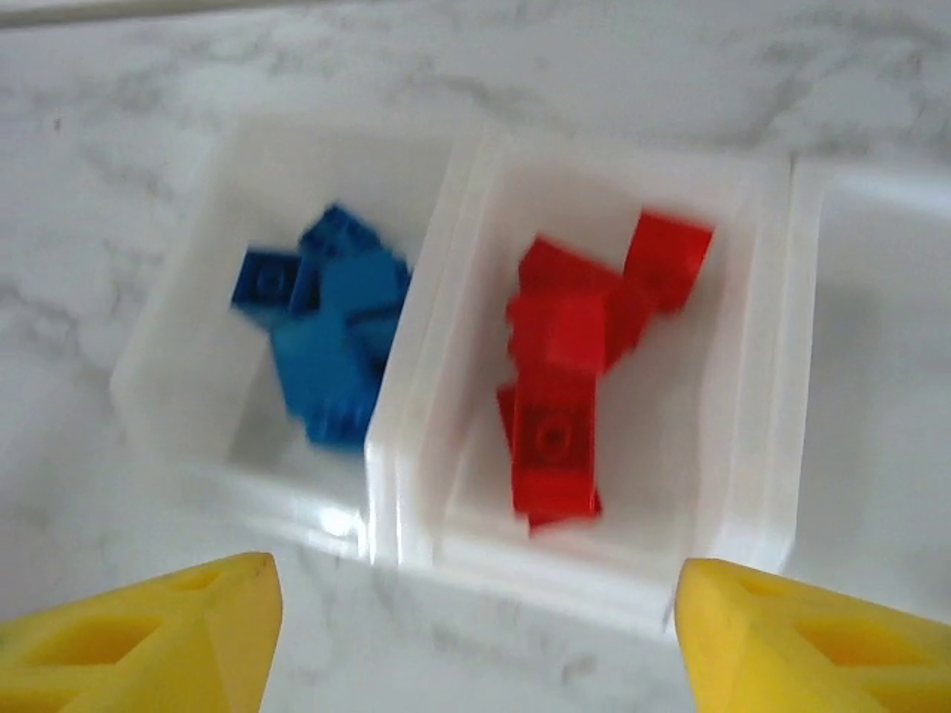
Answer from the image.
In a mirror-image copy of this photo, is the blue bricks at [320, 320] to the right or left of the red bricks at [568, 372]?
Answer:
right
If a divider is placed between the red bricks at [568, 372] and the blue bricks at [320, 320], on which side of it in the image does the red bricks at [568, 372] end up, right or left?
Answer:
right
